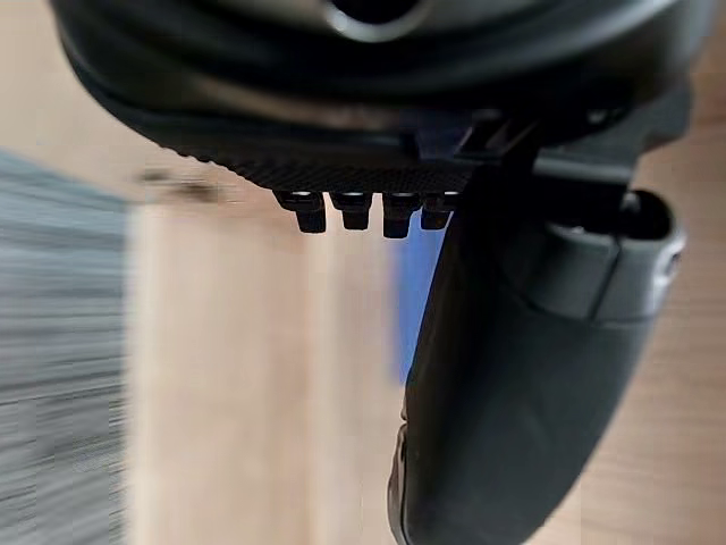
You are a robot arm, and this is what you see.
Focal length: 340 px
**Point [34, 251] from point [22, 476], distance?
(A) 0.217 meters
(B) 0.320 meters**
(B)

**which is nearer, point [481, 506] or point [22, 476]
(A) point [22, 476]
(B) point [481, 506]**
(B)

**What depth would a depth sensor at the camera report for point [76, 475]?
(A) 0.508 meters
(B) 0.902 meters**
(A)

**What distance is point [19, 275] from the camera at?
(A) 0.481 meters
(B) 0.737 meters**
(A)

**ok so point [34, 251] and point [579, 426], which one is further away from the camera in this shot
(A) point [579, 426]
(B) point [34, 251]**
(B)

